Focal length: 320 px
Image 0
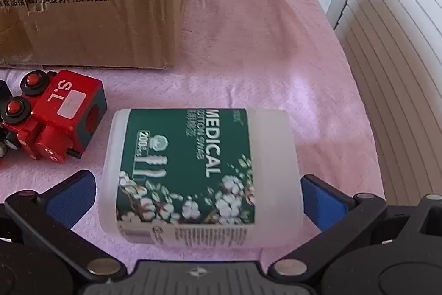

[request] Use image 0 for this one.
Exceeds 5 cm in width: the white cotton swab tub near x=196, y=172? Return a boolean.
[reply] true
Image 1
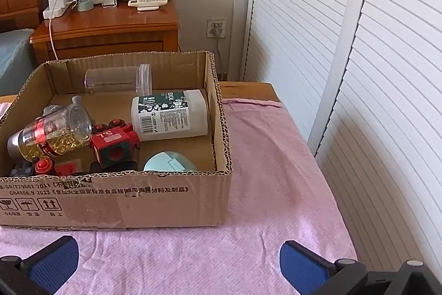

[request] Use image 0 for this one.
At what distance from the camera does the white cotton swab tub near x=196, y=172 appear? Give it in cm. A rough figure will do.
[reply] 13
